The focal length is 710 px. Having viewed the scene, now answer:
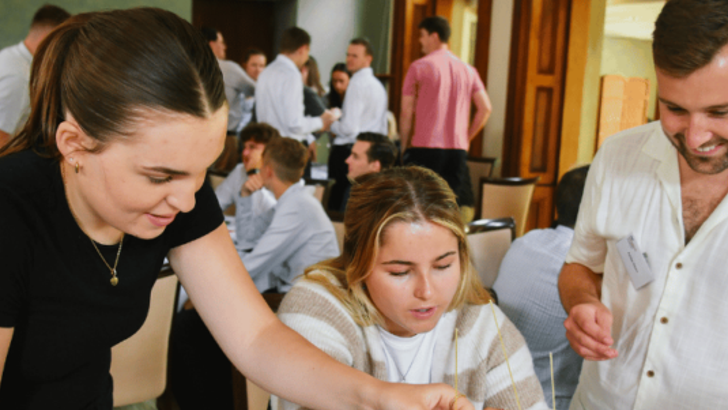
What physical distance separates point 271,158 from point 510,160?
3.82 meters

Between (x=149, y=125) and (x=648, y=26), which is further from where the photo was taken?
(x=648, y=26)

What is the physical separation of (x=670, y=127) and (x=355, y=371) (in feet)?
2.49

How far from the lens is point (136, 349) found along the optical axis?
7.89ft

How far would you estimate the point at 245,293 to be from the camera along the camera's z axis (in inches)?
49.5

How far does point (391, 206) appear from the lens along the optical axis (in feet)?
5.51

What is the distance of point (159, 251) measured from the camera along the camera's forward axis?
1197mm

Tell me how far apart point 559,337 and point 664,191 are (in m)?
1.02

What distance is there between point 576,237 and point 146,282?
1040 mm

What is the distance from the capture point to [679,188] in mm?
1504

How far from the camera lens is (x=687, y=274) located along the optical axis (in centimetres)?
144

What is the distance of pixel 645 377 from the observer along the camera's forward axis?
149 centimetres

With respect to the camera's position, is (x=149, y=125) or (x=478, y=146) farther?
(x=478, y=146)

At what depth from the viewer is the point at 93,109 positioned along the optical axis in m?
0.95

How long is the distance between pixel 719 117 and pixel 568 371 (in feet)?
4.45

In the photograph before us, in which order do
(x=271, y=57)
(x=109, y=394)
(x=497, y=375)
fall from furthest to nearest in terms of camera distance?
(x=271, y=57)
(x=497, y=375)
(x=109, y=394)

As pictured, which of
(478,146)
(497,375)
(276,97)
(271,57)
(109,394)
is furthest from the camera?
(271,57)

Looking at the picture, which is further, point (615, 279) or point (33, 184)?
point (615, 279)

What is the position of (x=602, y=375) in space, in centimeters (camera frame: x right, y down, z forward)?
(54, 39, 160)

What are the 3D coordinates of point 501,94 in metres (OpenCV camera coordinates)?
(1.40, -1.12, 7.28)

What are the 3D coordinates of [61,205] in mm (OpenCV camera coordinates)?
(-442, 1, 1051)

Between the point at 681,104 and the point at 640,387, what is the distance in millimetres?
599

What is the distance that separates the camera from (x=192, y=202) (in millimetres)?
1010
